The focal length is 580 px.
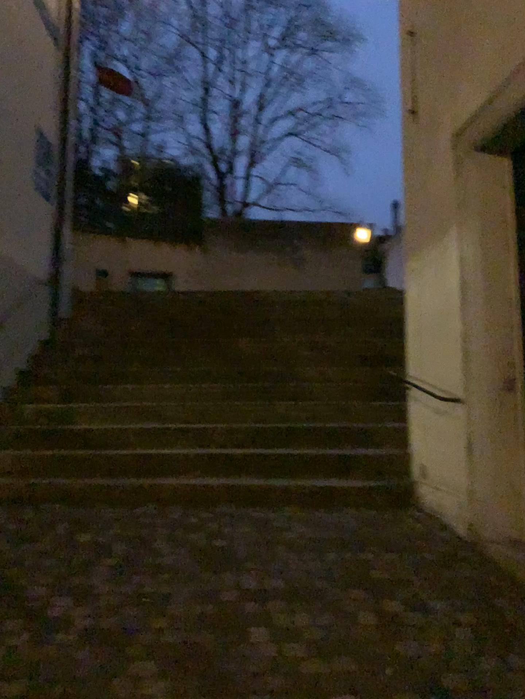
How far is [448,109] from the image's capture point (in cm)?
327

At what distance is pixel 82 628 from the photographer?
87.6 inches

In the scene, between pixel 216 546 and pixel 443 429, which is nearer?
pixel 216 546

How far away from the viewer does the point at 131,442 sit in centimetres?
456

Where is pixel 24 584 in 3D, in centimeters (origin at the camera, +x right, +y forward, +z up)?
(-105, 258, -107)

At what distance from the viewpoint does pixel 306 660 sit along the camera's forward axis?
203cm

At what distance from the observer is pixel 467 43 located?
10.0 feet

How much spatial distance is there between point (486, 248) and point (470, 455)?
1.09 metres

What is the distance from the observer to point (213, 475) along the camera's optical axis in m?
4.11

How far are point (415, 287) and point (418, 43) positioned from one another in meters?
1.54

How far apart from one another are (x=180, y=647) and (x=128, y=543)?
1.01 meters

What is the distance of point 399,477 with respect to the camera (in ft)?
13.5

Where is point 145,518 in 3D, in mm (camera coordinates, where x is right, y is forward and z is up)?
(-674, 3379, -1026)

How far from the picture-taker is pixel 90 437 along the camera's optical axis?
4.65 m

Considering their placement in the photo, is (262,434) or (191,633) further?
(262,434)

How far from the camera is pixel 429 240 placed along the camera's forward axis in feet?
11.4

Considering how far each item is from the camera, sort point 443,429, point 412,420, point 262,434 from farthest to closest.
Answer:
point 262,434
point 412,420
point 443,429

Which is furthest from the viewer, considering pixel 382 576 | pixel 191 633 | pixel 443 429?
pixel 443 429

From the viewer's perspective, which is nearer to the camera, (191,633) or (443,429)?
(191,633)

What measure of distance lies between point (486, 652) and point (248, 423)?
2988 millimetres

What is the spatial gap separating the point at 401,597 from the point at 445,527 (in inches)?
35.2

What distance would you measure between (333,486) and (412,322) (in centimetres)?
123

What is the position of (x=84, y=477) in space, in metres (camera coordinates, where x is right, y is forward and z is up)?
(-1.25, 4.13, -0.96)
